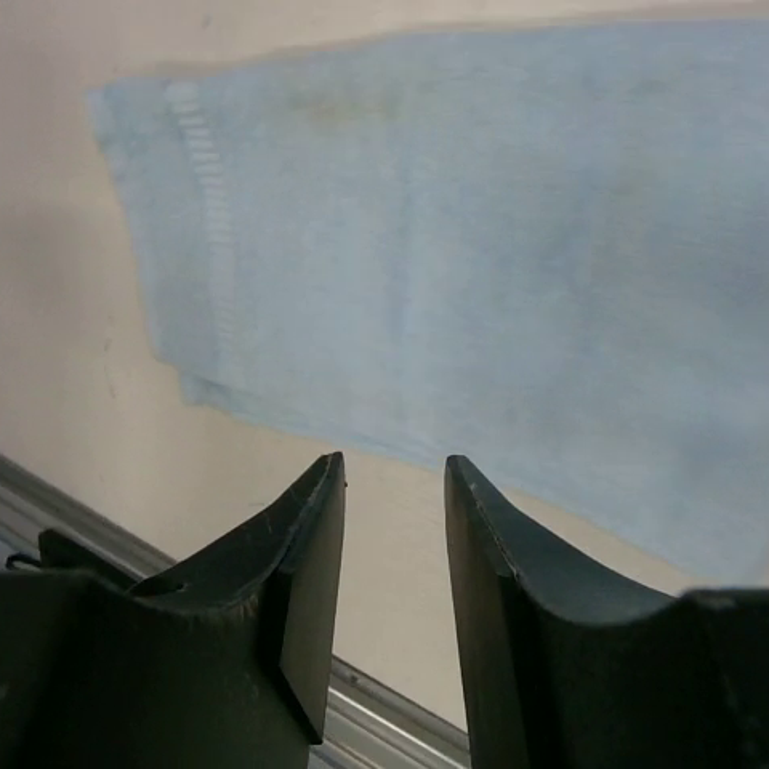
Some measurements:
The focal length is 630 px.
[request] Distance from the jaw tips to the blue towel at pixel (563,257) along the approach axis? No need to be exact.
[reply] Ignoring sideways offset, the blue towel at pixel (563,257) is ahead of the fingertips along the gripper's axis by 12 centimeters.
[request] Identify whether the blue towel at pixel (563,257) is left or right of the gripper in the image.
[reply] Aligning the TCP with the blue towel at pixel (563,257) requires a shift to the right.
